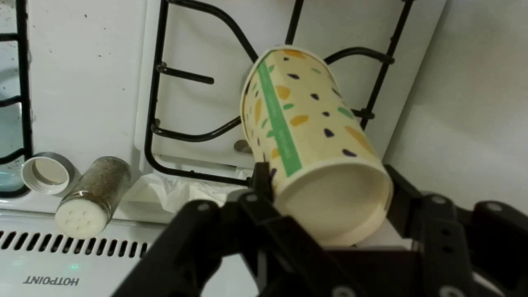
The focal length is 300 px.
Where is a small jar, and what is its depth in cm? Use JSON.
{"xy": [87, 208], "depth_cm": 25.6}
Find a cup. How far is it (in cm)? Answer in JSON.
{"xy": [303, 132], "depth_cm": 14.9}
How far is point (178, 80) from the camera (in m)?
0.308
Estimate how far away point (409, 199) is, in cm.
12.8
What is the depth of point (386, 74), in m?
0.336
